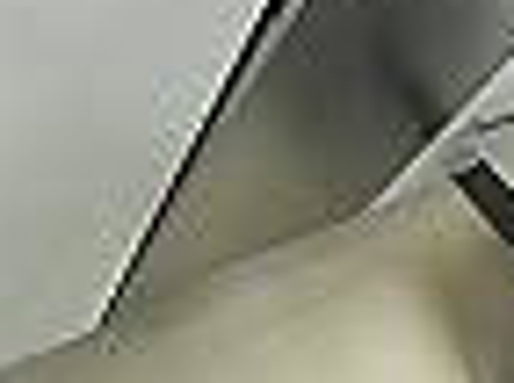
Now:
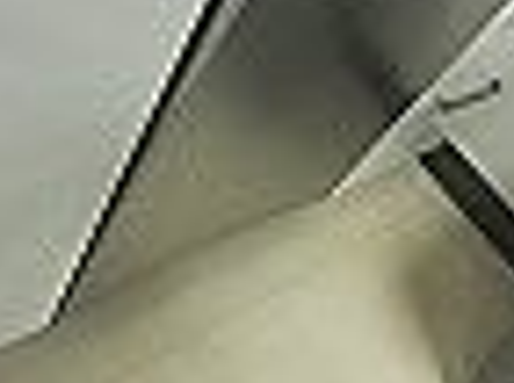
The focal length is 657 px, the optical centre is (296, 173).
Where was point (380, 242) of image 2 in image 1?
[414, 259]
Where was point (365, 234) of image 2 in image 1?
[399, 252]
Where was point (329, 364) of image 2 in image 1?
[362, 378]
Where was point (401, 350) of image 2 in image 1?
[434, 366]
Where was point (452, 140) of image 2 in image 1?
[488, 162]
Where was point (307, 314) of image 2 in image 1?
[341, 328]
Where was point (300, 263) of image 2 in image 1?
[335, 278]
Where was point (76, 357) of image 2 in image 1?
[120, 362]
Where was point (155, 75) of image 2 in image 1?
[204, 96]
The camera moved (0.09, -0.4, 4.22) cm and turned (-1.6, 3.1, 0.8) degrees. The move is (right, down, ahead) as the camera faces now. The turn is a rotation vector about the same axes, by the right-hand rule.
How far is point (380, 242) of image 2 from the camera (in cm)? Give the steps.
Same point in image 1: (414, 259)
Lens distortion: small
Without the rotation = (414, 259) rotated by (1.6, -3.1, -0.8) degrees = (378, 238)
Parallax in y = 238 - 242 = -4 px, too small to triangulate
Depth: about 150.1 cm
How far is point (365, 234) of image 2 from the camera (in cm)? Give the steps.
Same point in image 1: (399, 252)
Lens distortion: small
Without the rotation = (399, 252) rotated by (1.6, -3.1, -0.8) degrees = (364, 232)
Parallax in y = 232 - 234 = -2 px, too small to triangulate
Depth: about 148.9 cm
